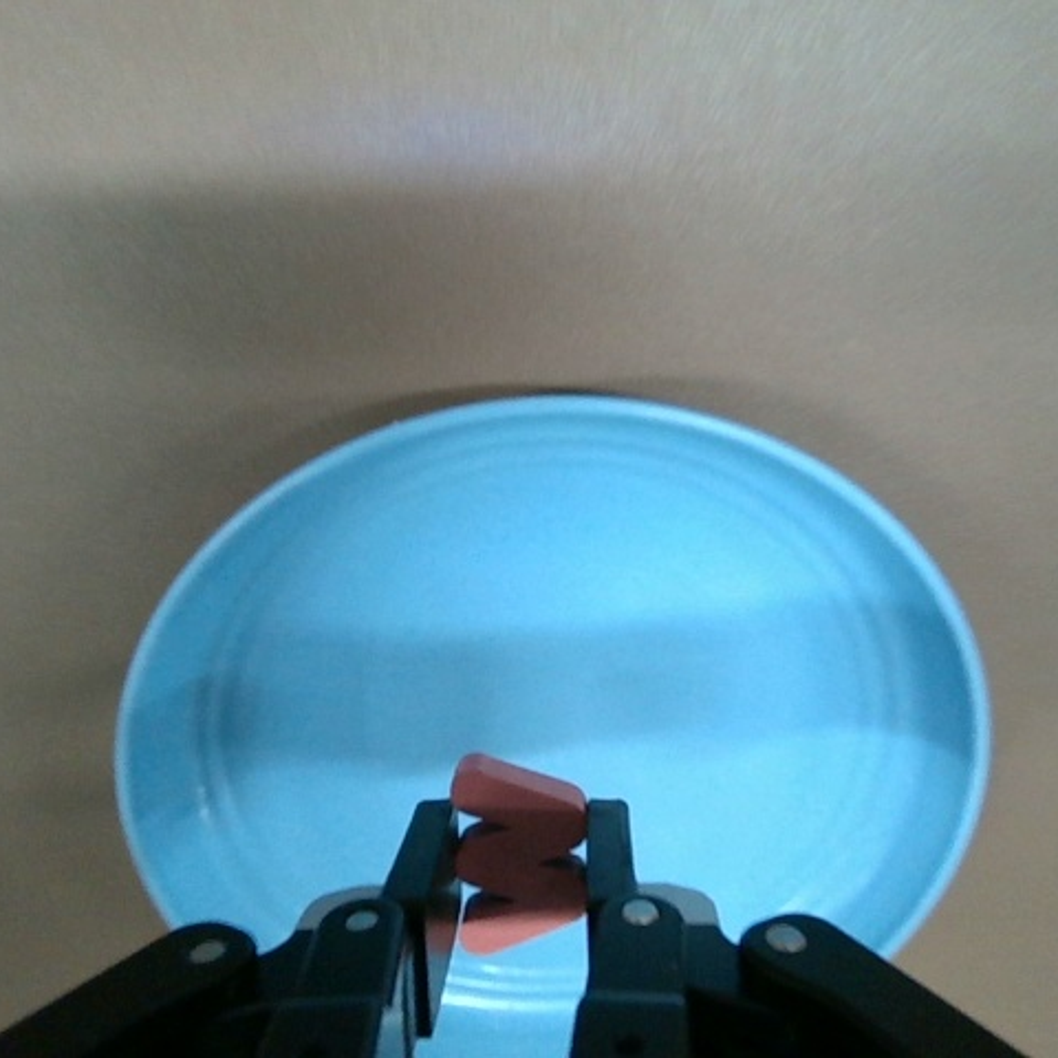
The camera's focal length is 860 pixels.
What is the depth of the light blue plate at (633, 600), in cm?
18.2
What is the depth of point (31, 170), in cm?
15.9
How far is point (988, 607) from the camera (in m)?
0.21
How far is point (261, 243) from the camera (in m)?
0.17
